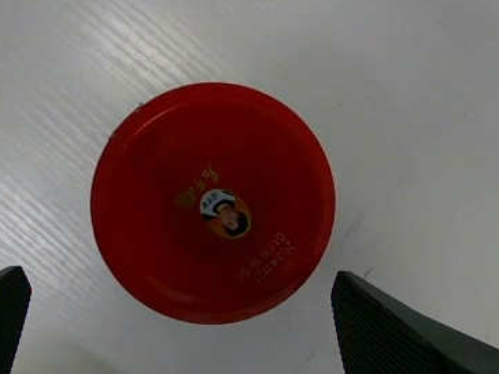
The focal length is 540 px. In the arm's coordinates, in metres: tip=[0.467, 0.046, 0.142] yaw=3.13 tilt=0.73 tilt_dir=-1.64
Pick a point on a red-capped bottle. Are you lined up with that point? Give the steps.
Red-capped bottle: at (211, 200)
Where the gripper would land if lowered straight down: (176, 278)
Offset right in the picture ≈ 0.010 m
Offset up in the picture ≈ 0.023 m
Picture right, in the arm's axes = (cos(yaw), sin(yaw)) = (cos(3.13), sin(3.13)) = (-1.000, 0.012)
Picture up, in the arm's axes = (-sin(yaw), cos(yaw)) = (-0.012, -1.000)
Move = offset right × picture right + offset up × picture up = 0.010 × (-1.000, 0.012) + 0.023 × (-0.012, -1.000) = (-0.010, -0.023) m
New position = tip + move = (0.467, 0.046) + (-0.010, -0.023) = (0.457, 0.023) m
Distance to move = √((-0.010)² + (-0.023)²) = 0.025 m
Lined up (within 0.02 m)? 0.025 ≥ 0.02, so no
